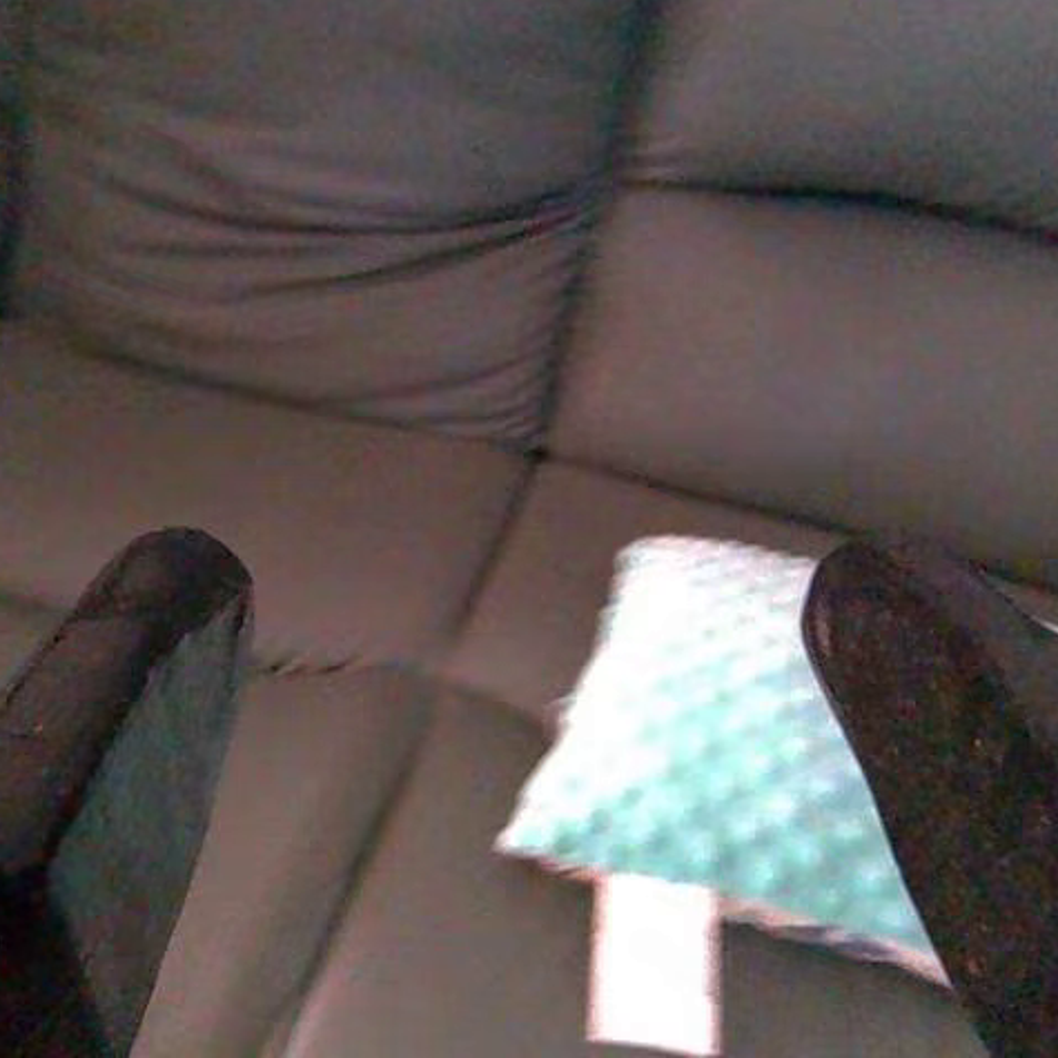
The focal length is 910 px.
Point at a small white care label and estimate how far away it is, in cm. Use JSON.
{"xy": [655, 990], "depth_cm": 36.6}
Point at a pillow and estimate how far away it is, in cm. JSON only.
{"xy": [700, 767], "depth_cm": 39.6}
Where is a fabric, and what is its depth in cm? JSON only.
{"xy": [834, 366], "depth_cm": 68.3}
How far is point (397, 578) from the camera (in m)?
0.613
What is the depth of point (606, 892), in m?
0.388
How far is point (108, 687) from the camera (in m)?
0.068
